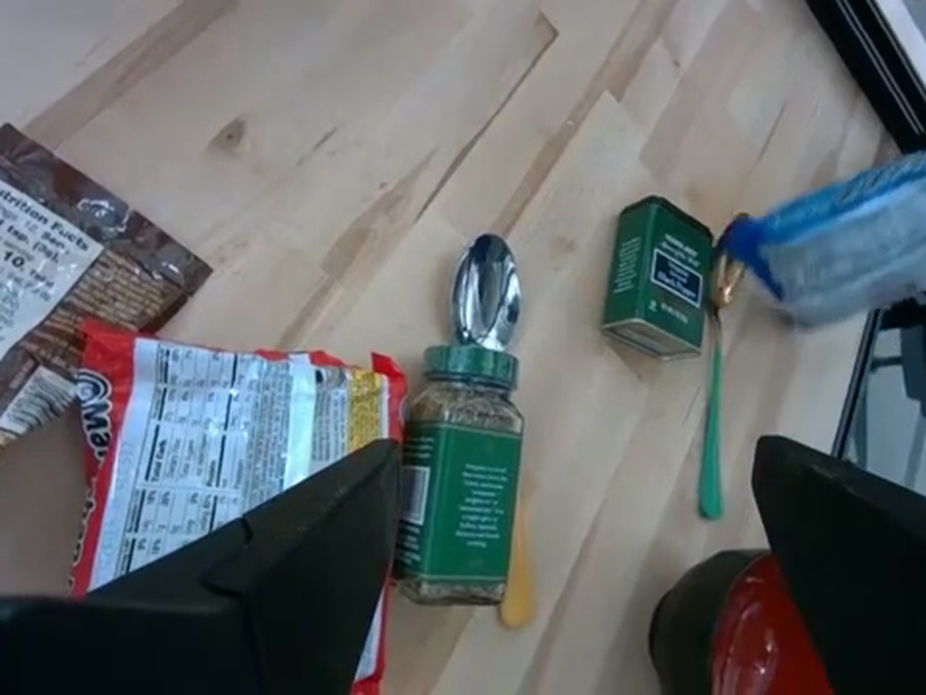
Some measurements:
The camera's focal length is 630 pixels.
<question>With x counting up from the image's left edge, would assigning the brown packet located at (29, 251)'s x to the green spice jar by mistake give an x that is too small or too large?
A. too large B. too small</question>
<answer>B.</answer>
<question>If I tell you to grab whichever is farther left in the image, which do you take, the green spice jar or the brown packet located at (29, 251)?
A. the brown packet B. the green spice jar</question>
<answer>A.</answer>
